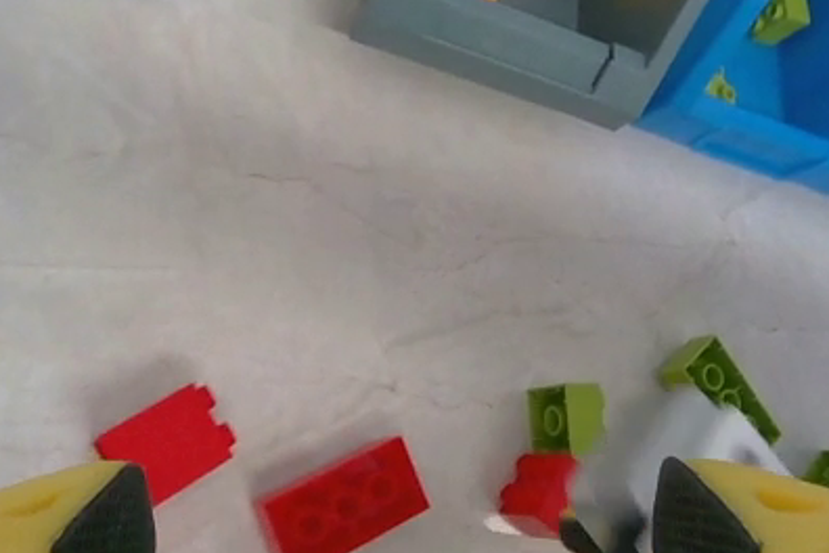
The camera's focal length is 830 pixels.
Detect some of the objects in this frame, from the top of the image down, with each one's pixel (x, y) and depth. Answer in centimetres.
- red toy brick: [178, 440]; 29.6 cm
- white plastic part: [618, 482]; 18.8 cm

